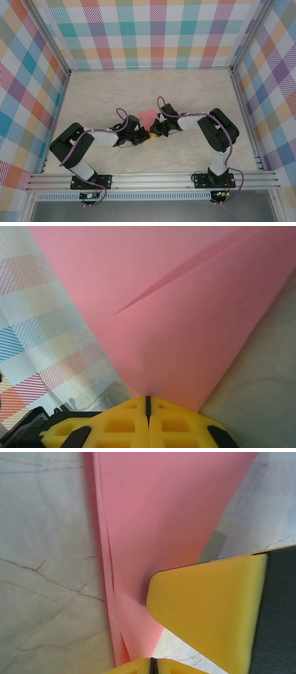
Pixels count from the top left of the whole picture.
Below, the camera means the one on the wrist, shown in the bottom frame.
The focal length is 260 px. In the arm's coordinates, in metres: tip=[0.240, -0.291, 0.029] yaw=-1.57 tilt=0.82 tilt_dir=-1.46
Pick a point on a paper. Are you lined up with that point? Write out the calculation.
Paper: at (162, 516)
Going straight down, the gripper lands at: (132, 657)
Error right in the picture ≈ 0.016 m
Error up in the picture ≈ 0.053 m
Picture right, in the arm's axes = (cos(yaw), sin(yaw)) = (cos(-1.57), sin(-1.57)) = (0.001, -1.000)
Picture up, in the arm's axes = (-sin(yaw), cos(yaw)) = (1.000, 0.001)
Move = error right * picture right + error up * picture up = 0.016 * (0.001, -1.000) + 0.053 * (1.000, 0.001) = (0.053, -0.016) m
Target = tip + move = (0.240, -0.291) + (0.053, -0.016) = (0.293, -0.307) m
Length of the move = sqrt(0.053^2 + (-0.016)^2) = 0.055 m
Lined up (within 0.02 m)? 0.055 >= 0.02, so no
